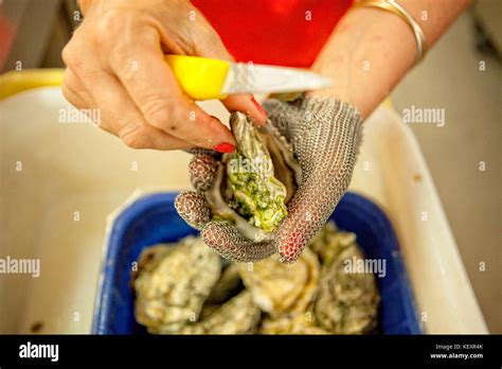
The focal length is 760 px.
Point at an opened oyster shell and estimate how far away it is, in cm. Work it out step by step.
Pixel: (254, 179)
Endpoints: (249, 238), (251, 118)
Apparent size = sqrt((251 - 249)**2 + (238 - 118)**2) = 120 px
True size ~ 9.5 cm
Depth = focal length * true size / apparent size = 760 * 9.5 / 120 = 60.2 cm
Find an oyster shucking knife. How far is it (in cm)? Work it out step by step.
Pixel: (237, 77)
Endpoints: (174, 73), (330, 82)
Apparent size = sqrt((330 - 174)**2 + (82 - 73)**2) = 156 px
True size ~ 10.6 cm
Depth = focal length * true size / apparent size = 760 * 10.6 / 156 = 51.6 cm
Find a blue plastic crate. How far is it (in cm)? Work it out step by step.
Pixel: (172, 228)
Endpoints: (105, 260), (404, 266)
Apparent size = sqrt((404 - 105)**2 + (266 - 260)**2) = 299 px
True size ~ 30.4 cm
Depth = focal length * true size / apparent size = 760 * 30.4 / 299 = 77.3 cm
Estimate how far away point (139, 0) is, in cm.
54.0
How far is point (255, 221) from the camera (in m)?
0.600
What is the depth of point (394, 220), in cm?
79.2
